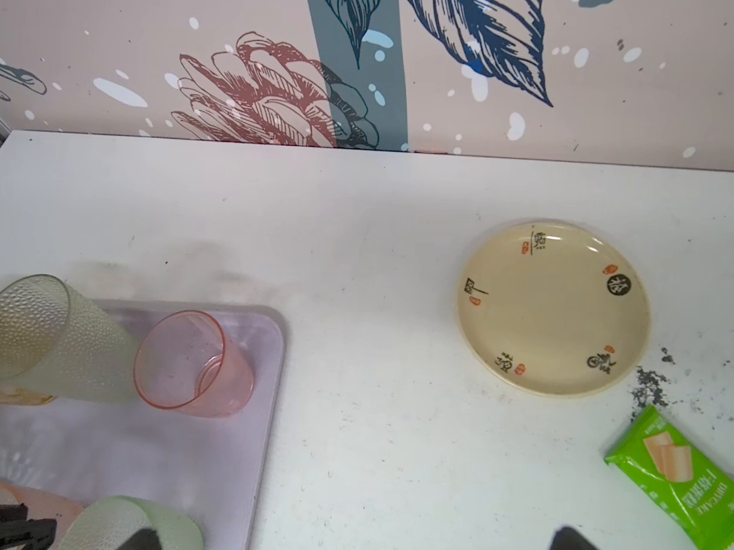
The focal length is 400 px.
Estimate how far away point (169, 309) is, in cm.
41.6
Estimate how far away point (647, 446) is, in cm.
28.3
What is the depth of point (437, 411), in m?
0.332
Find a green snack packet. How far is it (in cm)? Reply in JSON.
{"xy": [688, 486], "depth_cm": 26.7}
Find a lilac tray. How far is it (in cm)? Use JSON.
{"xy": [83, 450], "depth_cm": 36.9}
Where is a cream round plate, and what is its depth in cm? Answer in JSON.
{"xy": [554, 312], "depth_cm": 34.5}
